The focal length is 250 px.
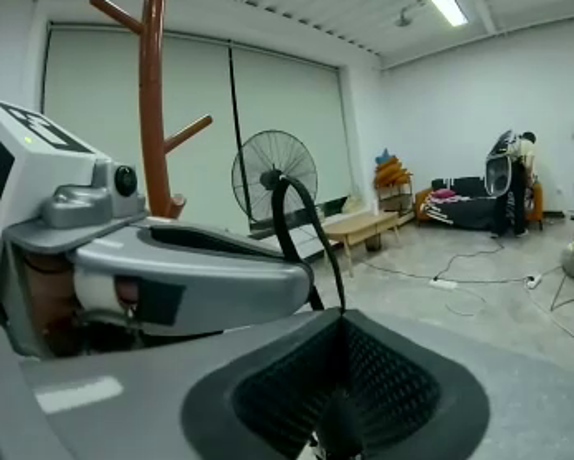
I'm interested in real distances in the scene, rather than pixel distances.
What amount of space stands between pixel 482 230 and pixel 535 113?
5.471 feet

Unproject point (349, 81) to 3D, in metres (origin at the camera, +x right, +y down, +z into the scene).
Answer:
(0.793, -2.005, 2.942)

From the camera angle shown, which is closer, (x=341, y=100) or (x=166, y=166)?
(x=166, y=166)

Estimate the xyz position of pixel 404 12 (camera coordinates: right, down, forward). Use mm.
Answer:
(1062, -2129, 1706)

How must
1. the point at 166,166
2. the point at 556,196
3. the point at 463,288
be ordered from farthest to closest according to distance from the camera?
the point at 556,196, the point at 463,288, the point at 166,166

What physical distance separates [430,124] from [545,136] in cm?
160.0

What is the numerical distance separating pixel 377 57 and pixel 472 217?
2.859m

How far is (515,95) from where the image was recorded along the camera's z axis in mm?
1997

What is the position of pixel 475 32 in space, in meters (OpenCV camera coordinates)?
(2.333, -2.527, 2.000)

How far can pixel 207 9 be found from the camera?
5.719 ft

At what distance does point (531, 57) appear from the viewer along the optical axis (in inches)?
65.15

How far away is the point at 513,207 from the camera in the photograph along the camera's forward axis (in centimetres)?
193.9

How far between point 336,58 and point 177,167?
235.8 centimetres

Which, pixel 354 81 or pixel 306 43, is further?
pixel 354 81

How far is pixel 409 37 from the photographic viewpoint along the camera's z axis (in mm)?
2542

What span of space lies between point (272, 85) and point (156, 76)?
2622 mm

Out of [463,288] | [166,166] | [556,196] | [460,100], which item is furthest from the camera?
[460,100]

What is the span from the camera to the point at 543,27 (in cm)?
138.2

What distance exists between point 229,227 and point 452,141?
3.120m

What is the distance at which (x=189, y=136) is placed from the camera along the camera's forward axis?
356 millimetres

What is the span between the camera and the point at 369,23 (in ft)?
7.531

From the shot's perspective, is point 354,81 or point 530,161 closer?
point 530,161

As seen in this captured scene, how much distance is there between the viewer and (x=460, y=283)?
163.1 centimetres
